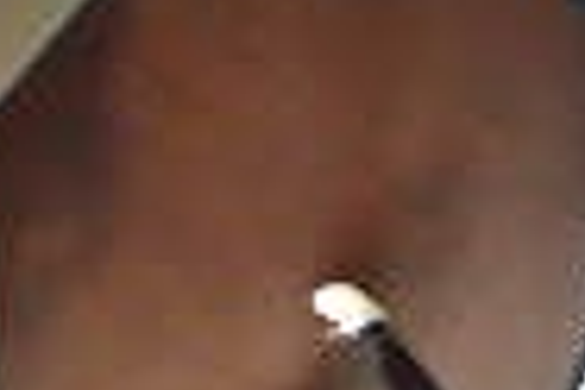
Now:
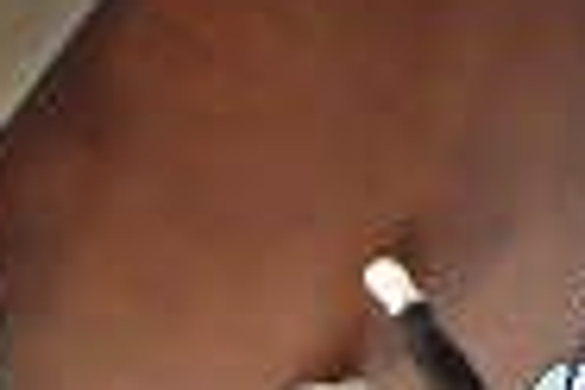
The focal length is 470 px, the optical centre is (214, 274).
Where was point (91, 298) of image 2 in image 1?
[77, 318]
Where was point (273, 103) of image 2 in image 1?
[256, 149]
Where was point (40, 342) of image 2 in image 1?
[25, 359]
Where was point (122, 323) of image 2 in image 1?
[105, 344]
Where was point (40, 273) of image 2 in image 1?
[33, 289]
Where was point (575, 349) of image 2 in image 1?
out of view
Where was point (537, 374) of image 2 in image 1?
out of view
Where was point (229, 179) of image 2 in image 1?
[212, 216]
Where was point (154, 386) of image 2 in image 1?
out of view
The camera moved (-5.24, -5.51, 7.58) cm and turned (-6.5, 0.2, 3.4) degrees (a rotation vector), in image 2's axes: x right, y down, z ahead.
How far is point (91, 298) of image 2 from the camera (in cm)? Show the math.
In image 1: (77, 318)
Lens distortion: small
Corrected for the turn = (77, 318) rotated by (6.5, -0.2, -3.4) degrees = (77, 273)
Disparity in y = 273 − 298 = -25 px
Pixels from centre = 273 − 274 = -1 px
Depth = (focal length × move down − pixels from centre × move ahead) / disparity = (470 × (-5.51) − (-1) × 7.58) / (-25) = (-2589.7 − (-7.58)) / (-25) = -2582.12 / (-25) = 103.3 cm
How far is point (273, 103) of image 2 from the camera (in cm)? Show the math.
In image 1: (256, 149)
Lens distortion: too large to triangulate
Estimated depth ≈ 97.0 cm
